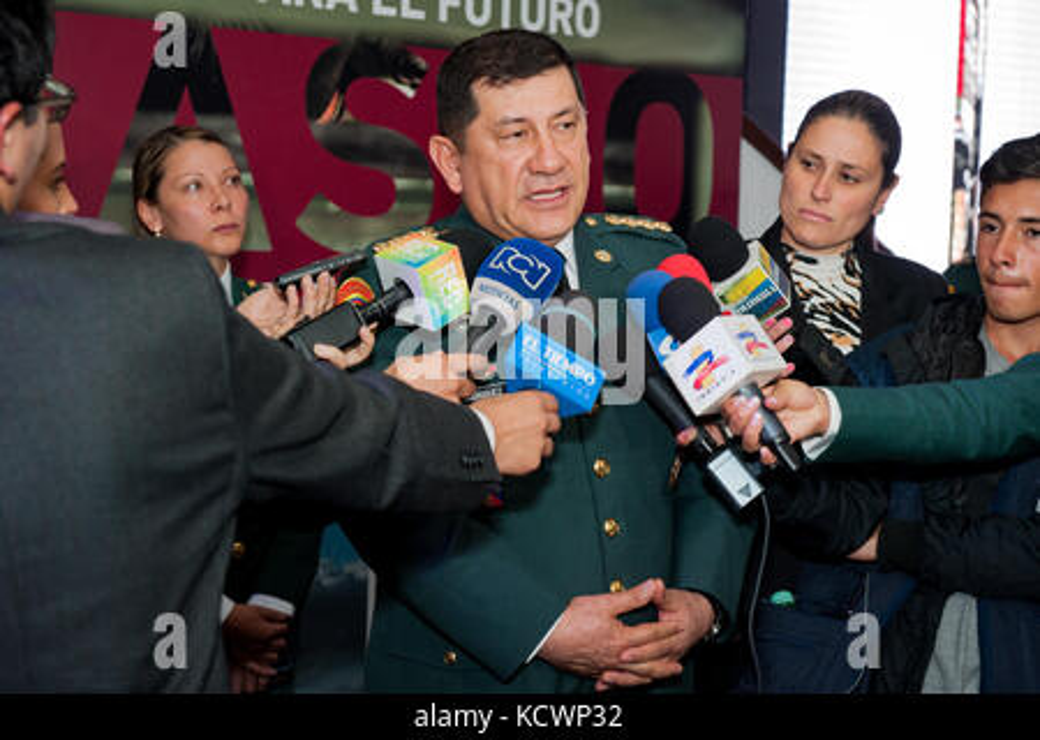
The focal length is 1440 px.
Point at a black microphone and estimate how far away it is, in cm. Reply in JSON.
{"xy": [722, 359], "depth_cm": 148.2}
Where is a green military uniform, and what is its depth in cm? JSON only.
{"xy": [553, 526], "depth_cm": 165.3}
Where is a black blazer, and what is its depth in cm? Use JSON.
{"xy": [879, 306], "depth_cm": 232.2}
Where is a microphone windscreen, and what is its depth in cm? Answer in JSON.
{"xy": [523, 269], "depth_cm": 157.0}
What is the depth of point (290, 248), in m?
2.82
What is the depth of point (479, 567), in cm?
159.9
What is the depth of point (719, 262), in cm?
174.7
